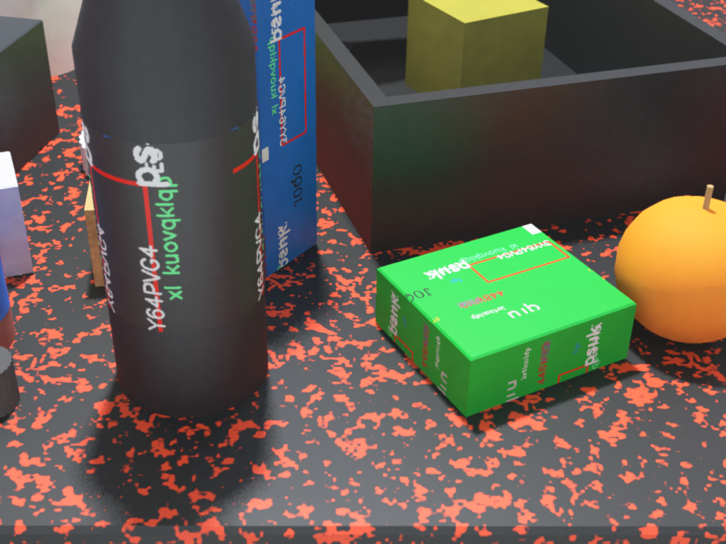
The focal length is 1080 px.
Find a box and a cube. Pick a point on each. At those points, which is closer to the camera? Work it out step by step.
Box: at (502, 316), depth ≈ 41.7 cm
Cube: at (473, 42), depth ≈ 60.4 cm
Comparison: 41.7 < 60.4
Answer: box
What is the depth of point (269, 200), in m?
0.469
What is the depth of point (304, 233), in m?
0.501
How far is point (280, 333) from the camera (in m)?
0.453
